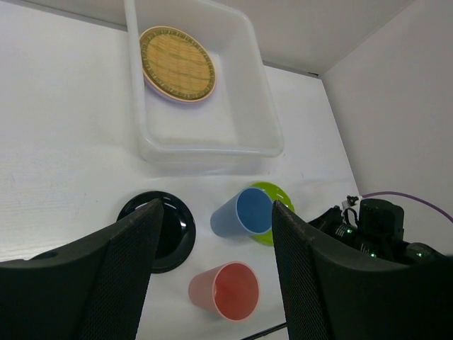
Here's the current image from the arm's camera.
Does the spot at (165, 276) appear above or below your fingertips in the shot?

Below

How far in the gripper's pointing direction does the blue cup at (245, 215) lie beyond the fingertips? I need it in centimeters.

20.8

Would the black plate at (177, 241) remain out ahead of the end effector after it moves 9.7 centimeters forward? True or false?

True

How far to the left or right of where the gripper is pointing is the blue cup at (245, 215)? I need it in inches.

right: 1.7

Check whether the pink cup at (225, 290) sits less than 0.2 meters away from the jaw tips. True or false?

False

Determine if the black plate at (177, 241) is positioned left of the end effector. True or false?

True

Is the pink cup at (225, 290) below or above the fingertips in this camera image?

Below

